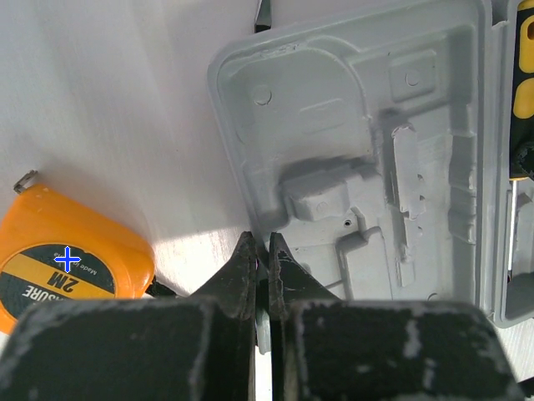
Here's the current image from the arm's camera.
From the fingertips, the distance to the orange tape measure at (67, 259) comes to 8.0 cm.
